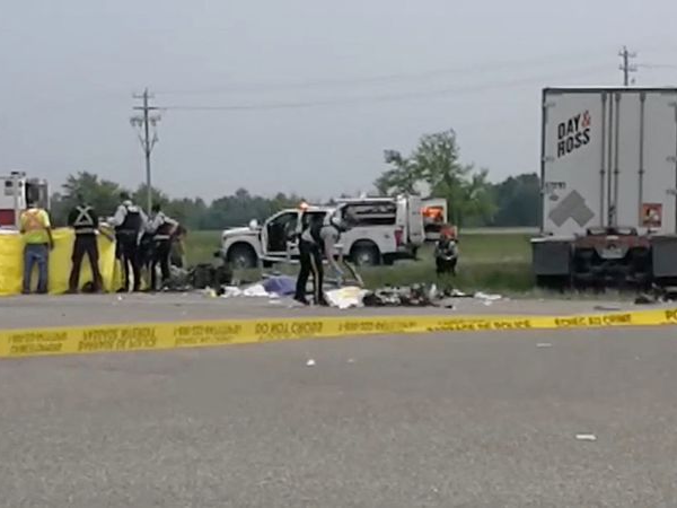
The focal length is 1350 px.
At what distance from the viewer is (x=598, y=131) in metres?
22.6

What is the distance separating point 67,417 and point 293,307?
10536 millimetres

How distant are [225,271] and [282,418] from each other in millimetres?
15178

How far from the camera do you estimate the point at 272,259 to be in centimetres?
3532

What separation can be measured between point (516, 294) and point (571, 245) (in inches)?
49.4

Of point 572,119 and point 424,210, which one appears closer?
point 572,119

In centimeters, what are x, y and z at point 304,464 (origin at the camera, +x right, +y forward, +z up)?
(-20, 794, -123)

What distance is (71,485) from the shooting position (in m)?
7.42

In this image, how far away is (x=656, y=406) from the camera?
9.99m

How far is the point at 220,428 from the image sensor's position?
30.1 ft

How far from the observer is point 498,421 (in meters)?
9.37

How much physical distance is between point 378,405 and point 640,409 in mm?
1911

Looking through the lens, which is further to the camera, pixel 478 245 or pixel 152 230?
pixel 478 245

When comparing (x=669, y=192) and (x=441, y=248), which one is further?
(x=441, y=248)

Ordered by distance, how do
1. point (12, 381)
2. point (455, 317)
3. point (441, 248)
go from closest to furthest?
point (12, 381), point (455, 317), point (441, 248)

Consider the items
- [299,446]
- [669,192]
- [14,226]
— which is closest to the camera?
[299,446]

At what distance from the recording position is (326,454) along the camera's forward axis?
8.23 metres

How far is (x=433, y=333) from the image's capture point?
51.5 feet

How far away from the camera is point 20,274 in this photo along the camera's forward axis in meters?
23.3

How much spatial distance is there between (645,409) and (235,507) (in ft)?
13.3

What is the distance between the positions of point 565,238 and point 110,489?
16.7 m

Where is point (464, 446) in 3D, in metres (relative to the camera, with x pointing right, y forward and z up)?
(0.79, 8.47, -1.20)

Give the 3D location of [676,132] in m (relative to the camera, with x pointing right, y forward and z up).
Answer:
(5.55, 22.32, 1.99)
